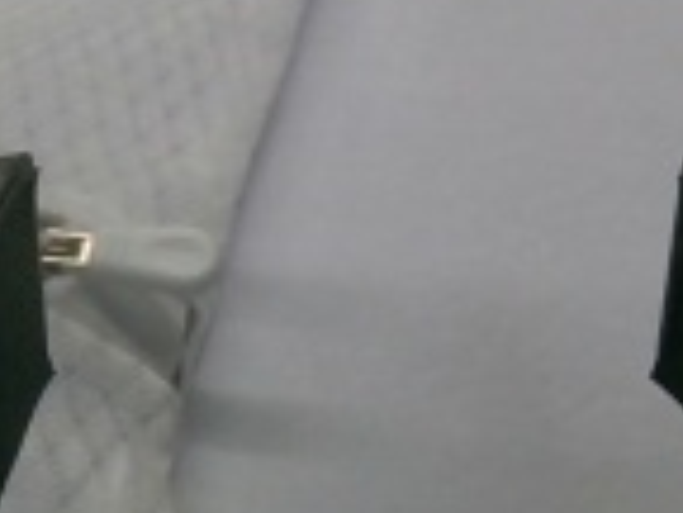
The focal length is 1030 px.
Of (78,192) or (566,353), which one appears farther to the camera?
(78,192)

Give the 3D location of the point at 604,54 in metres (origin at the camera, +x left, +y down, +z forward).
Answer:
(-0.057, -0.044, 0.225)

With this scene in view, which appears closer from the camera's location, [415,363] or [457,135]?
[415,363]

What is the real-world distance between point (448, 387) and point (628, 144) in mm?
69

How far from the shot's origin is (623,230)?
191 mm

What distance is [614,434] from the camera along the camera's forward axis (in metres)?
0.164

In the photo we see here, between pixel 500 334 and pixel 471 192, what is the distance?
34mm

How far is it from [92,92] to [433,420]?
0.107 metres

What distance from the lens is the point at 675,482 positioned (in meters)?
0.158

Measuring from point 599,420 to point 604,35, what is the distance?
99 millimetres

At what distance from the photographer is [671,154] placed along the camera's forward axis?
204mm

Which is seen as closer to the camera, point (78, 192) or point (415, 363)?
point (415, 363)

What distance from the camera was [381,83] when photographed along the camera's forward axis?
8.69 inches

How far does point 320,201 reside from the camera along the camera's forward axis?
198 mm

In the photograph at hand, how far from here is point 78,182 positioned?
0.665ft

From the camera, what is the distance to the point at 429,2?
239 mm

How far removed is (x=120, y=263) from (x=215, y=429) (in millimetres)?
37

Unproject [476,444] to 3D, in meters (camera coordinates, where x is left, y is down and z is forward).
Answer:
(-0.021, 0.029, 0.163)

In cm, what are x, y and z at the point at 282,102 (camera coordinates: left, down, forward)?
(1.3, -3.3, 21.8)

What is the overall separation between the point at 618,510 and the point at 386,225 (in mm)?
66

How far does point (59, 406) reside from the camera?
0.170m
